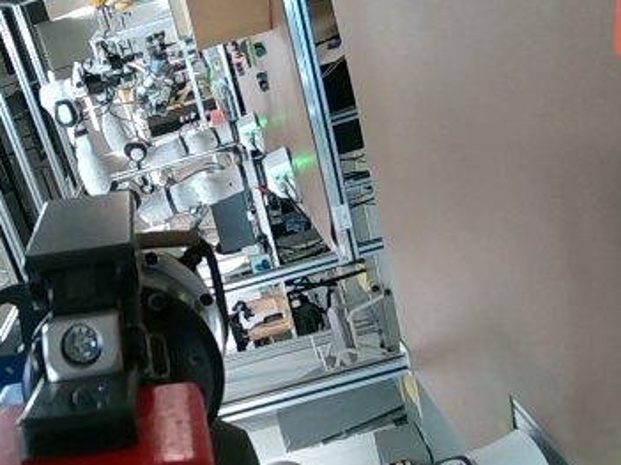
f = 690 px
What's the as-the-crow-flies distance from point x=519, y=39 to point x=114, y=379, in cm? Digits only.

65.8

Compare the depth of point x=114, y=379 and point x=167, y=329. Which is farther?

point x=167, y=329

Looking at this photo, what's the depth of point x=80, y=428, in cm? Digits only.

12.1

